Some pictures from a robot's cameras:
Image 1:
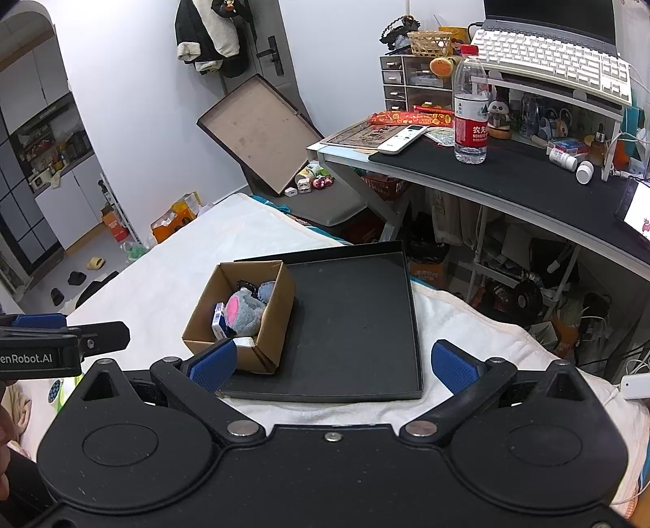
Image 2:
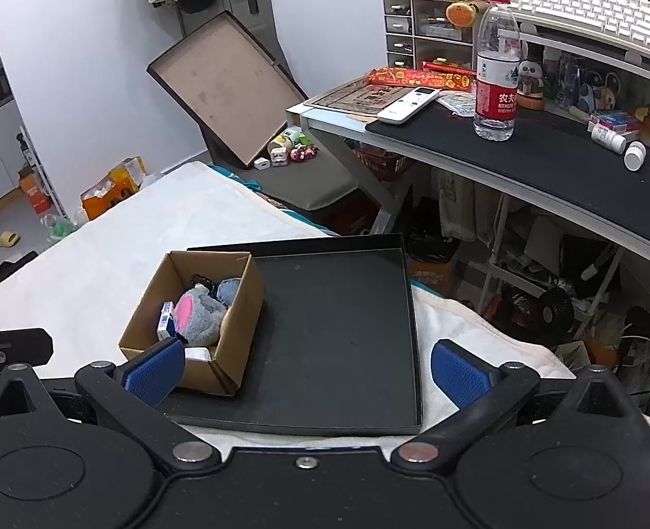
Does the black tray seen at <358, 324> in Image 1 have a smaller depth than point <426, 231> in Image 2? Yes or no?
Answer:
Yes.
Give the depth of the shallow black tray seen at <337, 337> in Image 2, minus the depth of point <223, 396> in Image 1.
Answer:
0.082 meters.
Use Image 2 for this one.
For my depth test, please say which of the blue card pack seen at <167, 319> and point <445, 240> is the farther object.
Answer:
Point <445, 240>.
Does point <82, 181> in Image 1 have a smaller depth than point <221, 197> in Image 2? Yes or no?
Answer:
No.
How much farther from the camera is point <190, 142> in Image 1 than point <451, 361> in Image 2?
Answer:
1.542 meters.
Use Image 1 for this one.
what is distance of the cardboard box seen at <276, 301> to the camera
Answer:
0.526 meters.
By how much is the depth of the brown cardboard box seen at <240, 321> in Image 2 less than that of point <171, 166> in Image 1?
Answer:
1.115 meters.
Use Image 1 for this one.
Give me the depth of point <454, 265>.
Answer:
1.087 meters.
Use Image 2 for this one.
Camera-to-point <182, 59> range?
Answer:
0.928 meters.
